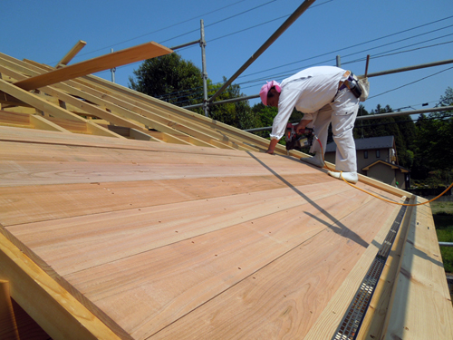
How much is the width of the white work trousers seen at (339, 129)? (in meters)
approx. 0.374 m

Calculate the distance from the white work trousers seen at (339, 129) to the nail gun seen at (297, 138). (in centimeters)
approx. 51.8 cm

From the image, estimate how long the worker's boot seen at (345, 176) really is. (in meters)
approx. 0.287 m

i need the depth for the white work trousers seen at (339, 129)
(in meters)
approx. 3.402 m

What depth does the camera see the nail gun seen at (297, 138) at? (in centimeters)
approx. 381.5 cm

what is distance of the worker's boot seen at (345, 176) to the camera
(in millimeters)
approx. 3406 mm

